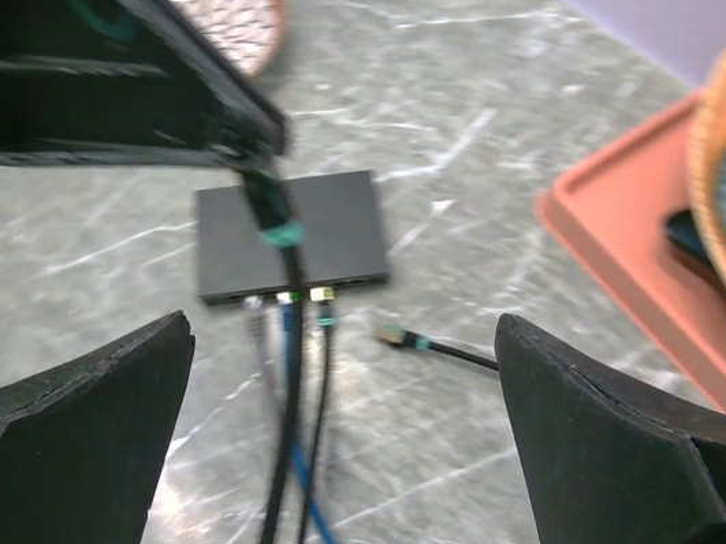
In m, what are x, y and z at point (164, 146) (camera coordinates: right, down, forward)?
(-0.056, -0.035, 0.151)

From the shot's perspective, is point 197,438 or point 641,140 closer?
point 197,438

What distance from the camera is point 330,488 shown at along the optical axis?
40.1 centimetres

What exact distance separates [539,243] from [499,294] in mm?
62

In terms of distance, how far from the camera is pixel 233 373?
1.419 feet

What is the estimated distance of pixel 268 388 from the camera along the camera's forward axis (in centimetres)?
42.8

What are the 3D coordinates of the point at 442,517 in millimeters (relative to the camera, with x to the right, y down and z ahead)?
(58, 178, 394)

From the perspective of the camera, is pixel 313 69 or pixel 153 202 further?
pixel 313 69

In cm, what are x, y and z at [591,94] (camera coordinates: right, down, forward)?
(23.1, -17.9, 54.0)

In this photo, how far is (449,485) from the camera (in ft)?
1.319

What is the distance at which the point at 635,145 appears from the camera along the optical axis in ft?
1.597

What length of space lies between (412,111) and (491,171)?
10.0 centimetres

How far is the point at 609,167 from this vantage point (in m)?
0.484

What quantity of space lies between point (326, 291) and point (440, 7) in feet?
1.174

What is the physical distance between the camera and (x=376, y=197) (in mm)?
466

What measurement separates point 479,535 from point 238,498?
0.581 feet

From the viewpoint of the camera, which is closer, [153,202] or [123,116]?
[123,116]

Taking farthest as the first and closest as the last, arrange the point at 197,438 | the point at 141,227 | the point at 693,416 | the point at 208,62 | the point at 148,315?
the point at 141,227 → the point at 148,315 → the point at 197,438 → the point at 208,62 → the point at 693,416

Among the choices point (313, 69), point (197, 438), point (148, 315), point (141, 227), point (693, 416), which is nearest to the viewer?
point (693, 416)

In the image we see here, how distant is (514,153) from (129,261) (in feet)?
1.207

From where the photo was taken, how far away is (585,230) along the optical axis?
444 millimetres

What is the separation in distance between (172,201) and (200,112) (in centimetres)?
36.8

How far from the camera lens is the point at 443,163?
508 mm
